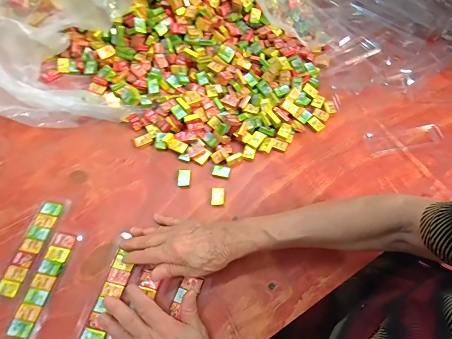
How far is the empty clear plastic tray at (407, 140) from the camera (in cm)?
47.7
